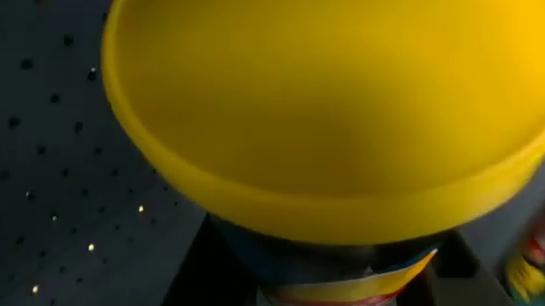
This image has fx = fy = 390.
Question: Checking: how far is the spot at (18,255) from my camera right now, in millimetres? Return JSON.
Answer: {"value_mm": 296}

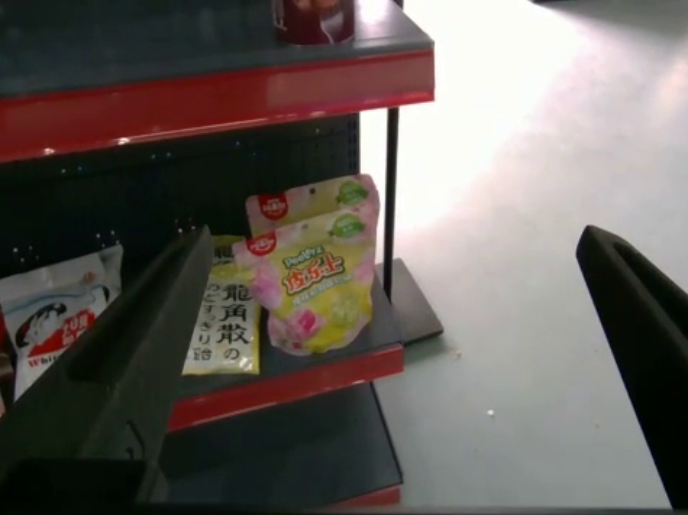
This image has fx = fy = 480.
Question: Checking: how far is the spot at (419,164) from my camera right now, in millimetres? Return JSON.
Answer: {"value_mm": 2084}

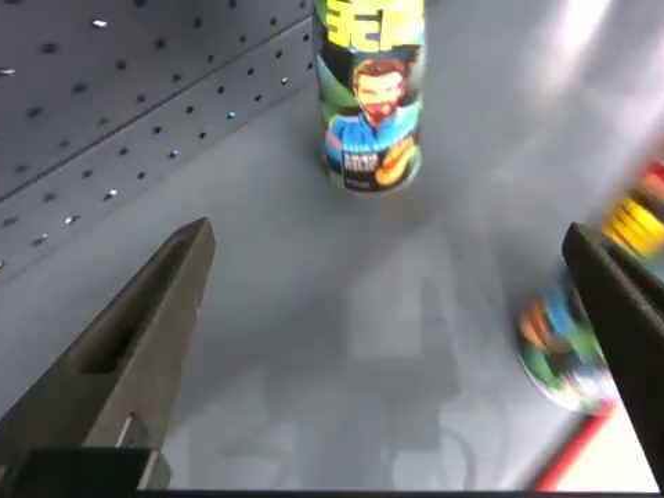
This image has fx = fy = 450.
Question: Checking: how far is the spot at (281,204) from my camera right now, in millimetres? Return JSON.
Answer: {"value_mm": 316}

